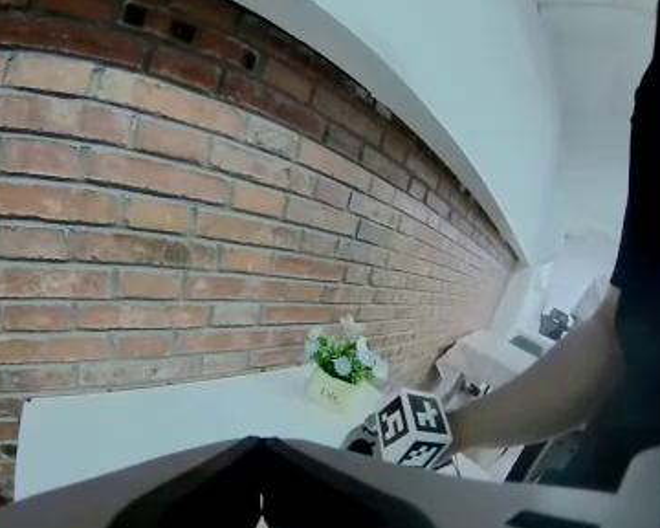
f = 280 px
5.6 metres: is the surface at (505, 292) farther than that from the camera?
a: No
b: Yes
a: No

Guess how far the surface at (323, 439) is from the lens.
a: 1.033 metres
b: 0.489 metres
b: 0.489 metres

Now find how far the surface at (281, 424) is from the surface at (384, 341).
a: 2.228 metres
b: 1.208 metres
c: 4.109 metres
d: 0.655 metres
d: 0.655 metres

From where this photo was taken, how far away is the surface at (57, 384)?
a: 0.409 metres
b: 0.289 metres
b: 0.289 metres

